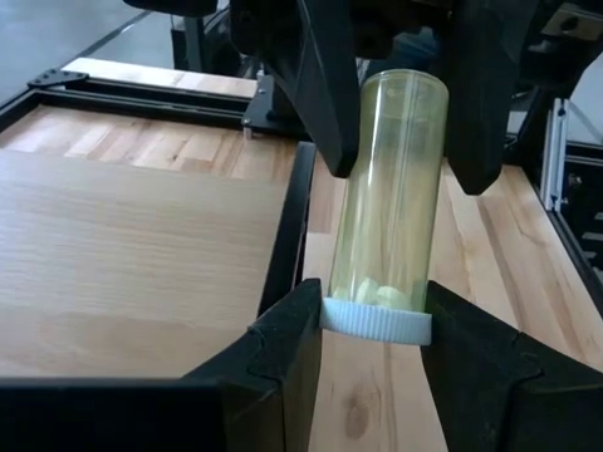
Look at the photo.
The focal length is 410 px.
Depth reading at the point at column 263, row 118 in centimeters? No need to be exact.

60

Looking at this photo, what's the depth of the point at column 288, row 273 in centimeters? No need to be exact.

17

So how much further back is the point at column 313, row 237 than the point at column 307, row 84, then in centimeters? No need to be exact.

34

Tell me which of the point at column 581, row 222 and the point at column 583, row 102 is more distant from the lens.

point at column 583, row 102

Tell me if the point at column 214, row 187 is nearer to the camera than 10 cm. (yes/no)

no

Tell me how far it is between the point at column 263, row 118 and the point at column 214, row 187. (in centimeters) No need to be exact.

36

How distant is the point at column 583, row 102 from the point at column 313, row 237 in centimeters? No need to be exact.

359

